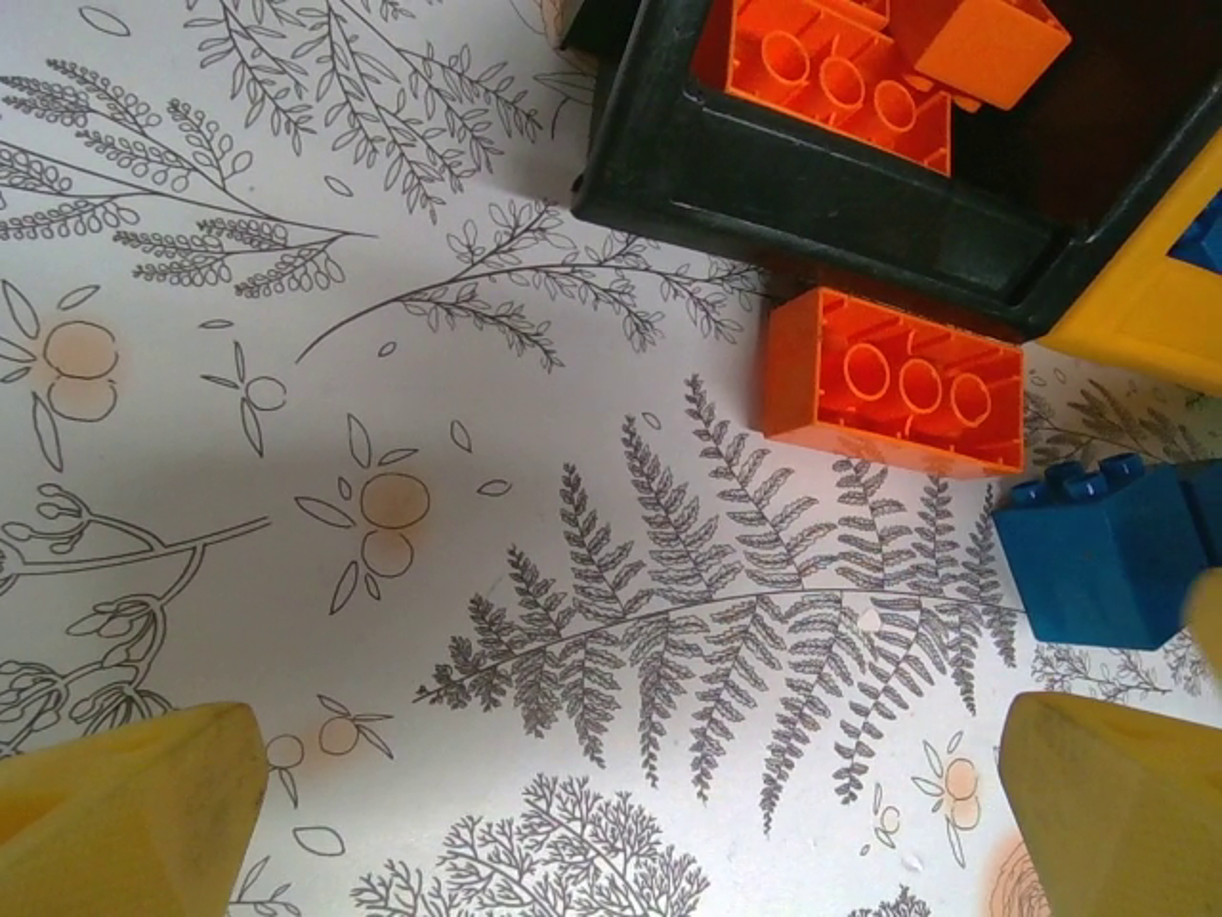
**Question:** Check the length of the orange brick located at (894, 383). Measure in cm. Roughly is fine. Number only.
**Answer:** 7

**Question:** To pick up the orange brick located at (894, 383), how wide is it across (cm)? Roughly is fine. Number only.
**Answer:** 3

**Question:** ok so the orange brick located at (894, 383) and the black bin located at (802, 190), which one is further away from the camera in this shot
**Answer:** orange brick

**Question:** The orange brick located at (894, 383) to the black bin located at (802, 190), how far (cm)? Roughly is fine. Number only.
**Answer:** 5

